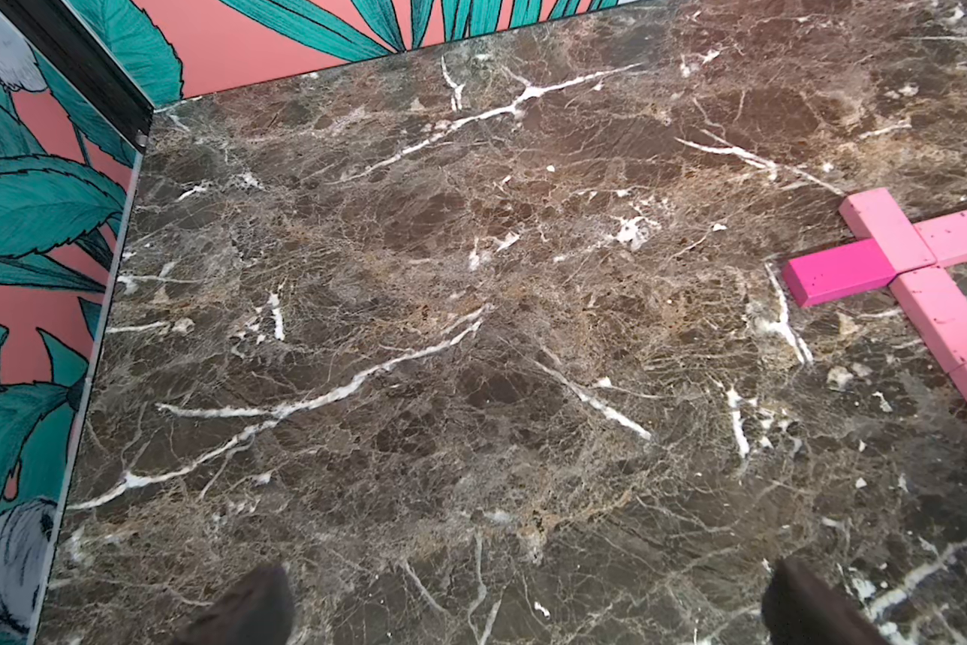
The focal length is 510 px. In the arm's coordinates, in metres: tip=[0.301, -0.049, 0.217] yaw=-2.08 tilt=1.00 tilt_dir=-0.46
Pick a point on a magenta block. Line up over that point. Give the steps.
Magenta block: at (845, 270)
Going straight down, the gripper lands at: (555, 609)
Offset right in the picture ≈ 0.195 m
Offset up in the picture ≈ 0.179 m
Picture right, in the arm's axes = (cos(yaw), sin(yaw)) = (cos(-2.08), sin(-2.08)) = (-0.487, -0.873)
Picture up, in the arm's axes = (-sin(yaw), cos(yaw)) = (0.873, -0.487)
Move = offset right · picture right + offset up · picture up = 0.195 · (-0.487, -0.873) + 0.179 · (0.873, -0.487) = (0.061, -0.257) m
Goal = tip + move = (0.301, -0.049) + (0.061, -0.257) = (0.362, -0.306) m
Distance to move = √(0.061² + (-0.257)²) = 0.264 m
Lined up to begin with (within 0.02 m)? 0.264 ≥ 0.02, so no
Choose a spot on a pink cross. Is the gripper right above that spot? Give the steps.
Pink cross: at (905, 254)
Going straight down, the gripper lands at: (555, 609)
Offset right in the picture ≈ 0.235 m
Offset up in the picture ≈ 0.188 m
Picture right, in the arm's axes = (cos(yaw), sin(yaw)) = (cos(-2.08), sin(-2.08)) = (-0.487, -0.873)
Picture up, in the arm's axes = (-sin(yaw), cos(yaw)) = (0.873, -0.487)
Move = offset right · picture right + offset up · picture up = 0.235 · (-0.487, -0.873) + 0.188 · (0.873, -0.487) = (0.050, -0.297) m
Goal = tip + move = (0.301, -0.049) + (0.050, -0.297) = (0.351, -0.346) m
Distance to move = √(0.050² + (-0.297)²) = 0.301 m
Lined up (within 0.02 m)? 0.301 ≥ 0.02, so no
